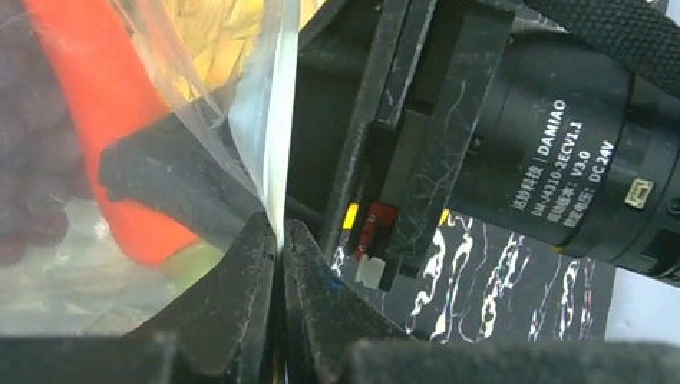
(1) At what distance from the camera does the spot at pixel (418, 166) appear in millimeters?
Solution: Around 150 millimetres.
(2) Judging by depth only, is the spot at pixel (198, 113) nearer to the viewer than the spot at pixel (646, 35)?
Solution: No.
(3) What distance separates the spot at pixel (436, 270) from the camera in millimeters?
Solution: Around 572 millimetres.
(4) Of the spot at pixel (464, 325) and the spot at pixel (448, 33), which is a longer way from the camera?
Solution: The spot at pixel (464, 325).
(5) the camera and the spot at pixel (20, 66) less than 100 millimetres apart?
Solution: No.
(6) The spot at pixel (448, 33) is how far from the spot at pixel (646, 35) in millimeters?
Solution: Around 43 millimetres.
